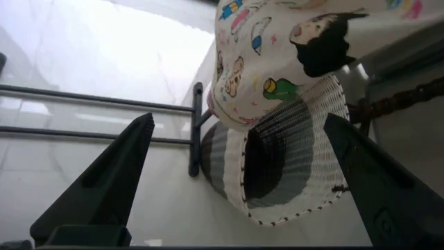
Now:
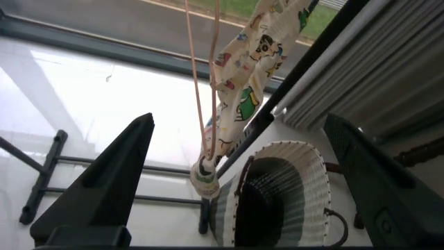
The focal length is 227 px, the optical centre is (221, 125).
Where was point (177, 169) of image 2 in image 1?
[161, 103]
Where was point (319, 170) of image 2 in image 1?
[336, 101]
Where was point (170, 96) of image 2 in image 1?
[146, 14]
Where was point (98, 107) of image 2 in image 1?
[47, 22]
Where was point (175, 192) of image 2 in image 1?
[158, 130]
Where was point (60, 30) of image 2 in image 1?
out of view
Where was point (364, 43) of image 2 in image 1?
out of view
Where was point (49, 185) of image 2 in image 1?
out of view
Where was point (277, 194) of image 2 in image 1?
[277, 132]
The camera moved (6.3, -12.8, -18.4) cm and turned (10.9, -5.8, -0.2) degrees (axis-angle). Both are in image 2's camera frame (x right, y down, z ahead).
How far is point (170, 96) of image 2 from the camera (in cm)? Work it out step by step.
Same point in image 1: (146, 14)
Lens distortion: small
With the camera's turn undone = (146, 14) rotated by (-10.9, 5.8, 0.2) degrees = (175, 65)
Disparity in y = 65 - 96 = -31 px
Pixels from centre = 65 - 125 = -60 px
Depth = (focal length · move down - pixels from centre · move ahead) / disparity = (227 · (-12.8) - (-60) · (-18.4)) / (-31) = (-2905.6 - 1104) / (-31) = -4009.6 / (-31) = 129.3 cm
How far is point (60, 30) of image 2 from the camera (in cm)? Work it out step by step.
Same point in image 1: out of view, so can't triangulate
Depth ≈ 116.2 cm
